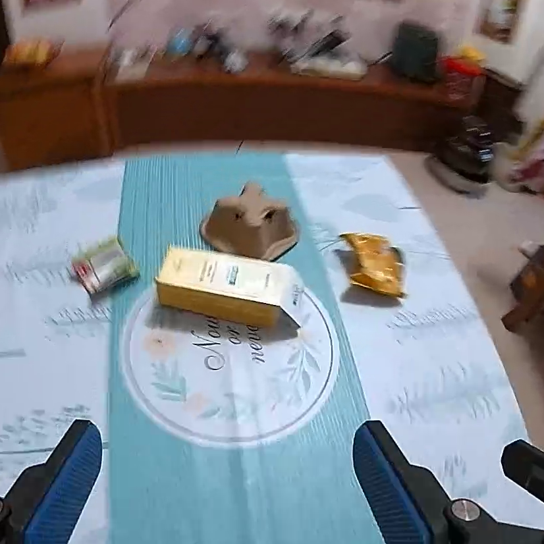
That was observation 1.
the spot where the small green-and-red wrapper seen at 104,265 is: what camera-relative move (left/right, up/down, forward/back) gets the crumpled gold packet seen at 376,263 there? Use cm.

Left by 29.4 cm; down by 0.4 cm; back by 0.1 cm

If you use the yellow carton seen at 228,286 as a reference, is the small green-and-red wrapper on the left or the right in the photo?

Left

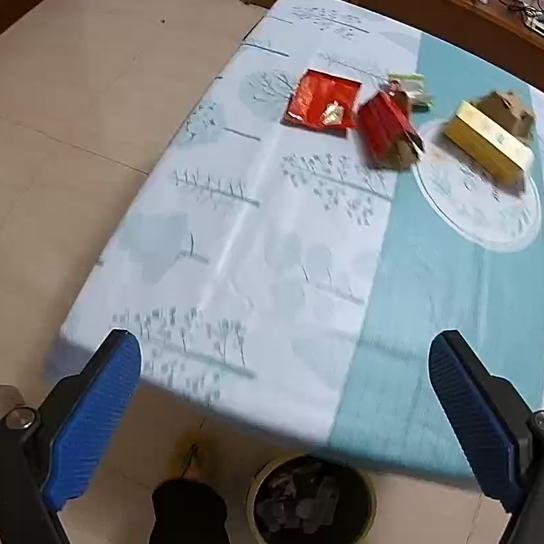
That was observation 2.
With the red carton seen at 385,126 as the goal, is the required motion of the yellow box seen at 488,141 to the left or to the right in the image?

Left

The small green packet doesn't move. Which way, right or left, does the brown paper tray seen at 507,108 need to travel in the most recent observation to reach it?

Left

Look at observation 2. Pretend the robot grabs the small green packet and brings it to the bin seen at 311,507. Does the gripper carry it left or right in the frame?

Left

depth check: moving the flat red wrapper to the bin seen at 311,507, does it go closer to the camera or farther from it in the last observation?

Farther

